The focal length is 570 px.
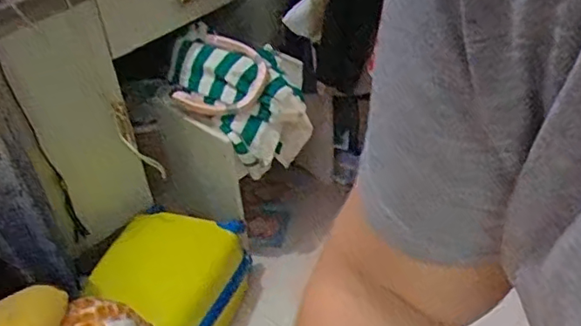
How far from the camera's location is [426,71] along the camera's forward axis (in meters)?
0.227

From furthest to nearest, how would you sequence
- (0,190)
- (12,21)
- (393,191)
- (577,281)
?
(12,21) → (0,190) → (393,191) → (577,281)

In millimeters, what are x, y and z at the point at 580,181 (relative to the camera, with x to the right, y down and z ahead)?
(96, 6, 190)

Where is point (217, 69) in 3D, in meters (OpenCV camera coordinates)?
(-0.186, -0.239, 1.463)

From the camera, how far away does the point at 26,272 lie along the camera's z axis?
1.120 meters

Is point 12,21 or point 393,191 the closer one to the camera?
point 393,191

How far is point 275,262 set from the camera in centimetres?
166.6

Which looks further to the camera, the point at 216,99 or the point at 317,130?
the point at 317,130

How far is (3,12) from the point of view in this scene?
115.7cm

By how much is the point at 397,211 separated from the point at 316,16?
3.889 feet

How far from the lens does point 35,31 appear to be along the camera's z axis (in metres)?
1.230

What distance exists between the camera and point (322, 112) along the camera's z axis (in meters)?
1.627

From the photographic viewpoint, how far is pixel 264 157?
57.80 inches

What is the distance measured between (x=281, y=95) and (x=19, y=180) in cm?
65.2

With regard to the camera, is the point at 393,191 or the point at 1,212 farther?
the point at 1,212

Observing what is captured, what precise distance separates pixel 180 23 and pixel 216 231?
566 mm

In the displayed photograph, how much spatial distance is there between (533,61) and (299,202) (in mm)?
1716

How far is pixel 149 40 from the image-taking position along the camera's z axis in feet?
4.891

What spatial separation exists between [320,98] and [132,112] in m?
0.520

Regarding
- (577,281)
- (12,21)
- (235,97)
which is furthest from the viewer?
(235,97)

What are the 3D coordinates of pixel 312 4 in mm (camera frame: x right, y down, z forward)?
(53, -378, 1373)

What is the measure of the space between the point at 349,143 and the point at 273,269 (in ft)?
1.714

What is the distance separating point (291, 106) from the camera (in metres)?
1.461
